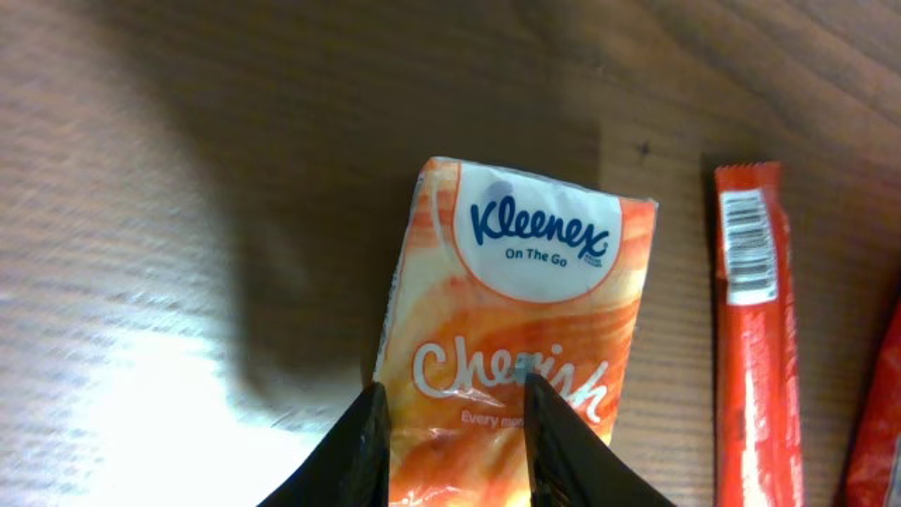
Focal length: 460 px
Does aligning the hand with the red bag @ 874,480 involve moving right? Yep.
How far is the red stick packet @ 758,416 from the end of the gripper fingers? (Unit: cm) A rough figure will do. 10 centimetres.
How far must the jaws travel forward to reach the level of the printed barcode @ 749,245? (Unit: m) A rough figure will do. 0.05 metres.
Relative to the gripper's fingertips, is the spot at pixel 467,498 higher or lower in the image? Lower.
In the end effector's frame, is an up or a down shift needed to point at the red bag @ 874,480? Down.
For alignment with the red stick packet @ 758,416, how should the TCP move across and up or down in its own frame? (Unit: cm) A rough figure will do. 9 centimetres right / 3 centimetres down.
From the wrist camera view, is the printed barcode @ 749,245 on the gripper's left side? Nope.
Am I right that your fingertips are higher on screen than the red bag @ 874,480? Yep.
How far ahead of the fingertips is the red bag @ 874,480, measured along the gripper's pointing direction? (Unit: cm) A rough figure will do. 4 centimetres.
